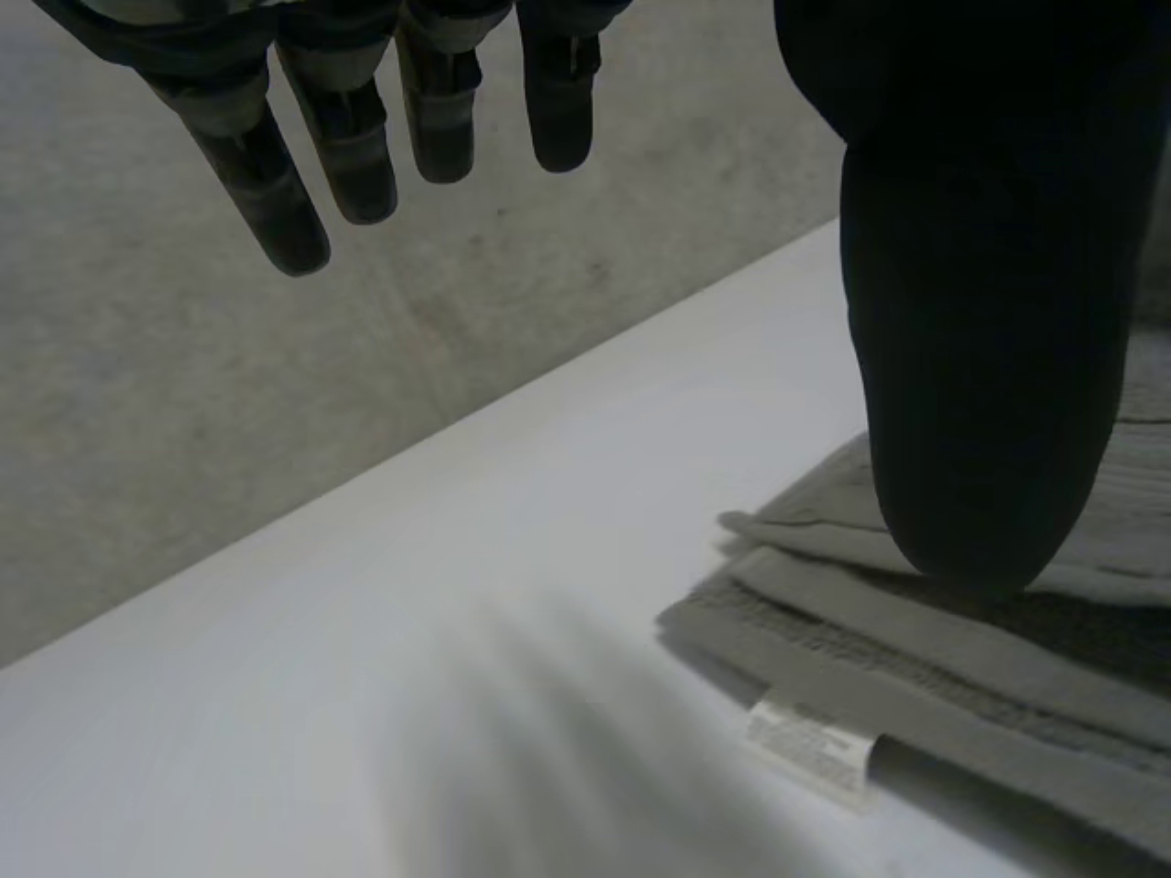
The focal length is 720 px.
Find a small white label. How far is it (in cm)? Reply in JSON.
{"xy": [798, 739], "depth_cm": 31.8}
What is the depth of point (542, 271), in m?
0.743
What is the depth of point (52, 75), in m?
0.542
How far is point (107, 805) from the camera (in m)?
0.391
